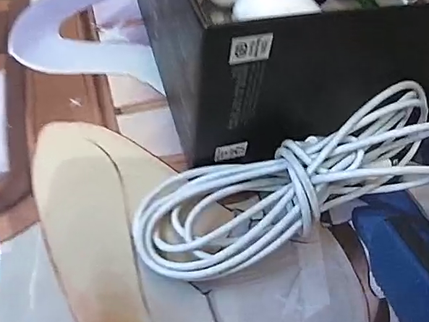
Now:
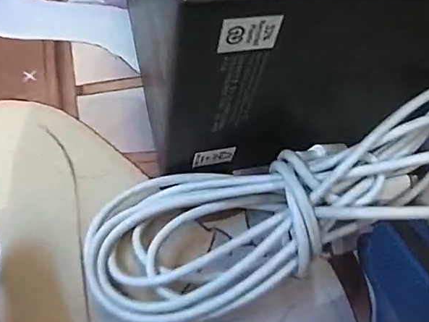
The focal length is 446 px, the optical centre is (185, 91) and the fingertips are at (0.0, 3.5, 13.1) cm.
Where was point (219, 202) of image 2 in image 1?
[236, 185]
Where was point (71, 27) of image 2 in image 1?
[105, 62]
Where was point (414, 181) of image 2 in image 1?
[395, 162]
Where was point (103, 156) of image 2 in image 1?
[142, 160]
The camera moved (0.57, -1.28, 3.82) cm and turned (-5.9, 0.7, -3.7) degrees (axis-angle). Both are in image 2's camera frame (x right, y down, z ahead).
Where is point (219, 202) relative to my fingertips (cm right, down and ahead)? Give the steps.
Same point in image 1: (236, 185)
Lens distortion: small
Corrected for the turn = (236, 185) rotated by (5.9, -0.7, 3.7) degrees = (225, 141)
Shift in y = 141 − 202 = -61 px
Pixels from centre = 141 − 91 = 50 px
Depth = (focal length × move down − pixels from centre × move ahead) / shift = (446 × (-1.28) − 50 × 3.82) / (-61) = (-570.88 − 191) / (-61) = -761.88 / (-61) = 12.5 cm
Right of the camera = (x − centre x) × depth / focal length = (219 − 185) × 12.5 / 446 = 1.0 cm
Down from the camera = (y − centre y) × depth / focal length = (202 − 91) × 12.5 / 446 = 3.1 cm
From the fingertips = (right, down, depth) − fingertips = (1.0, 3.1, 12.5) − (0.0, 3.5, 13.1) = (1.0, -0.4, -0.6) cm
If I closed now, would that point be between the fingertips? yes
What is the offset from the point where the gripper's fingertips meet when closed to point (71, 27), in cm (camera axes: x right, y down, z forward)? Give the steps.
Same point in image 1: (105, 62)
Lens distortion: small
Corrected for the turn = (105, 62) rotated by (5.9, -0.7, 3.7) degrees = (102, 10)
Shift in x = 102 − 71 = 31 px
Pixels from centre = 102 − 185 = -83 px
Depth = (focal length × move right − pixels from centre × move ahead) / shift = (446 × 0.57 − (-83) × 3.82) / 31 = (254.22 − (-317.06)) / 31 = 571.28 / 31 = 18.4 cm
Right of the camera = (x − centre x) × depth / focal length = (71 − 185) × 18.4 / 446 = -4.7 cm
Down from the camera = (y − centre y) × depth / focal length = (27 − 91) × 18.4 / 446 = -2.6 cm
From the fingertips = (right, down, depth) − fingertips = (-4.7, -2.6, 18.4) − (0.0, 3.5, 13.1) = (-4.7, -6.1, 5.3) cm
If I closed now, would that point be between the fingertips? no
